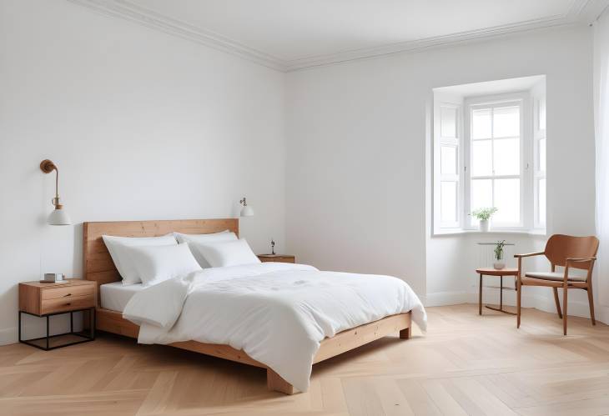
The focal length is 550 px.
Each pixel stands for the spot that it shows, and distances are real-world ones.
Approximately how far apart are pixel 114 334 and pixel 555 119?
465cm

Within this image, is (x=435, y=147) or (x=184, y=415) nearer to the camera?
(x=184, y=415)

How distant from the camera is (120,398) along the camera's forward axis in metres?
3.13

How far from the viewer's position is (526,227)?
6137 millimetres

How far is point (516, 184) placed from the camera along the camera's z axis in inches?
247

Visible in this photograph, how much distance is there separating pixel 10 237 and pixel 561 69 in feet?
17.2

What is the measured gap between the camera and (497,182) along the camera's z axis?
6.35 meters

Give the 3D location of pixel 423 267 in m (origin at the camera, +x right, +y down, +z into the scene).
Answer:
(1.31, 0.65, 6.06)

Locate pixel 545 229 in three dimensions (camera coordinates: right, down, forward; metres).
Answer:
(2.54, 0.23, 5.81)

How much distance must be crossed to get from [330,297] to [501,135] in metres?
3.63

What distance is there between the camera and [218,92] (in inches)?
239

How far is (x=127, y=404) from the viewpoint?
3027 millimetres

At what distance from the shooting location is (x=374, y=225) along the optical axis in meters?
6.37

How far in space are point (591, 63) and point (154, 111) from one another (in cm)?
426

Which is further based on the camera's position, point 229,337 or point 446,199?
point 446,199

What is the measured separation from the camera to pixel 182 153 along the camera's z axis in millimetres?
5641

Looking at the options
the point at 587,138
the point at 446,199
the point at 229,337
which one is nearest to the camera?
the point at 229,337

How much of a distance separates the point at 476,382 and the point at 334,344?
915 millimetres

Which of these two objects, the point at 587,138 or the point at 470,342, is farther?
the point at 587,138

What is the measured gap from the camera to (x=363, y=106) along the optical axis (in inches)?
254

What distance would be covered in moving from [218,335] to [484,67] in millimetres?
4086

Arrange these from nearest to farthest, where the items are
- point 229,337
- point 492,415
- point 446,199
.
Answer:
point 492,415
point 229,337
point 446,199

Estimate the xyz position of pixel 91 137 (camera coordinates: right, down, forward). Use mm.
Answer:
(-1863, -620, 4816)
